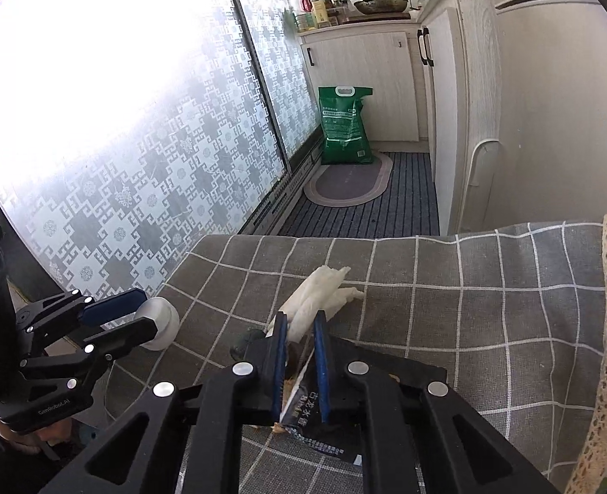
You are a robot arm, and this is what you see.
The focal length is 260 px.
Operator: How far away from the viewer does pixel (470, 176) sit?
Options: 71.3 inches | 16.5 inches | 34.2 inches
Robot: 16.5 inches
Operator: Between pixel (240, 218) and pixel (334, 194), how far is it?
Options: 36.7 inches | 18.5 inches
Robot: 18.5 inches
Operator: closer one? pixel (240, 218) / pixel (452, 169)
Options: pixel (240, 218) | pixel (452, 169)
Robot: pixel (452, 169)
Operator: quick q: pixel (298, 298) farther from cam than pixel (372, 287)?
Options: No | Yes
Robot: No
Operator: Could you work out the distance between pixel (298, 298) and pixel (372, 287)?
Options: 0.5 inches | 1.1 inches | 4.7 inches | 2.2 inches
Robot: 2.2 inches
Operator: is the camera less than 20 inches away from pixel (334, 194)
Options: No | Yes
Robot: No
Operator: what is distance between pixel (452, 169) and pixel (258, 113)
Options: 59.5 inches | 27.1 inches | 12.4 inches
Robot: 27.1 inches
